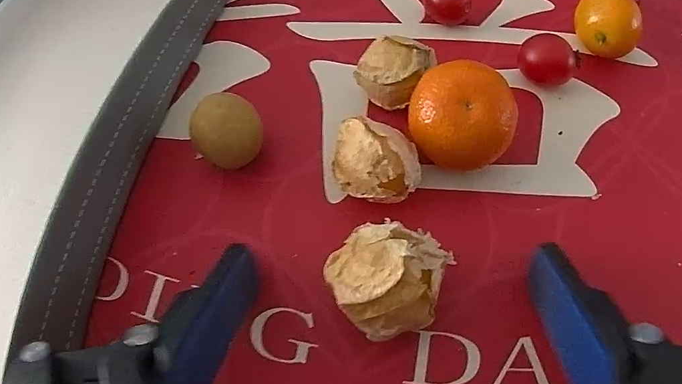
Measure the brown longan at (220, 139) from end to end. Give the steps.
Real span ≈ 2.4 cm
Edge pixels: (207, 161), (246, 99)
Apparent span = √((246 − 207)² + (161 − 99)²) = 73 px
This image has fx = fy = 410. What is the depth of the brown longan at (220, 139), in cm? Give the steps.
Depth = focal length × real span / apparent span = 410 × 2.4 / 73 = 13.5 cm
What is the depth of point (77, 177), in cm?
10.0
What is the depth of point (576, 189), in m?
0.133
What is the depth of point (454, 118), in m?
0.119
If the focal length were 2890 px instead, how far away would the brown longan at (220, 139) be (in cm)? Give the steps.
Depth = focal length × real span / apparent span = 2890 × 2.4 / 73 = 95.0 cm
